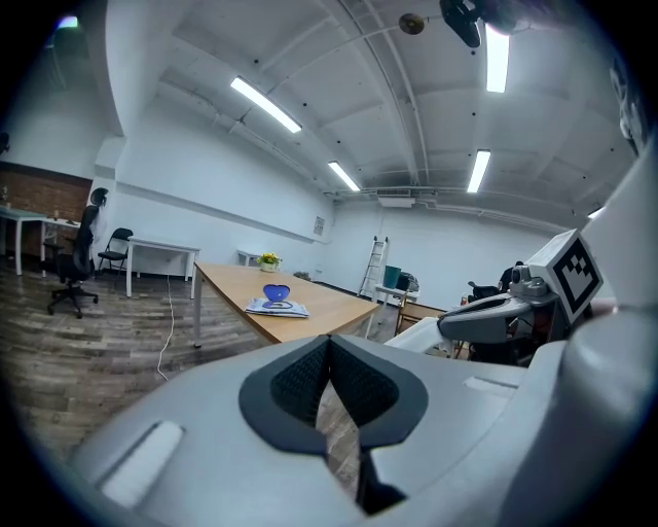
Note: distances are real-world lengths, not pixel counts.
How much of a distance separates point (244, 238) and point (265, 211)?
0.793 metres

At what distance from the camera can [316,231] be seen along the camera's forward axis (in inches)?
193.21

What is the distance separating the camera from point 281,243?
3993mm

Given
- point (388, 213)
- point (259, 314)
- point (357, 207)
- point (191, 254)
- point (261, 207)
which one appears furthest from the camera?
point (357, 207)

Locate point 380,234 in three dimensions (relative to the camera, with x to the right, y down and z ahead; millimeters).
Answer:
(1576, -740, 4479)

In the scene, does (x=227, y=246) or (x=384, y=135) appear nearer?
(x=384, y=135)

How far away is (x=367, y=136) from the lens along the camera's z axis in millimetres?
2538

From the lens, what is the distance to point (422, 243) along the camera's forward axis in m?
3.826

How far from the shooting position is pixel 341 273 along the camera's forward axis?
193.72 inches

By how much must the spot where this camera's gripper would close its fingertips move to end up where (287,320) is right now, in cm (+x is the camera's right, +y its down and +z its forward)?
(-14.3, 15.1, 37.2)

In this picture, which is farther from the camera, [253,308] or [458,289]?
[458,289]

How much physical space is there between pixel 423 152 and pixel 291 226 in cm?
361.0

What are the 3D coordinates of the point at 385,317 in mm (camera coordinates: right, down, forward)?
(1176, 1221, 2996)

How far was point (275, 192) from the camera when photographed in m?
3.457

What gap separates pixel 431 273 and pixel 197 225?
5328mm

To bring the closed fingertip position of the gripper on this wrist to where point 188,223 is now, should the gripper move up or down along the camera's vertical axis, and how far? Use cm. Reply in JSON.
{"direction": "up", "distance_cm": 68.1}

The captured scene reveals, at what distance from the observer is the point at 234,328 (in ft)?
4.850

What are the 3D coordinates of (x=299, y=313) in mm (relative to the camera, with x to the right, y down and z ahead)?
(-100, 192, 521)

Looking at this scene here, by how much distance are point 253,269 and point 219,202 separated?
216.8cm

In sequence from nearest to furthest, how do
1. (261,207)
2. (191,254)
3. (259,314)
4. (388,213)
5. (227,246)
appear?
1. (259,314)
2. (191,254)
3. (227,246)
4. (261,207)
5. (388,213)

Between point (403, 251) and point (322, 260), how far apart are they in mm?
2699

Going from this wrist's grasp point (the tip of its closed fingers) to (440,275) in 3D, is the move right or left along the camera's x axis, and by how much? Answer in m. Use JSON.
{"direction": "right", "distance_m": 2.873}

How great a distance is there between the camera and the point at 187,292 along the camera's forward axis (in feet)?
6.201

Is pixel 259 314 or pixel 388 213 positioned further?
pixel 388 213

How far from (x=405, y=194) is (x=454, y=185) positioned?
56.62 inches

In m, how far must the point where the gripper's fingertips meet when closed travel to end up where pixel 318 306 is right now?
0.629

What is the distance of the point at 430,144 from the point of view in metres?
2.297
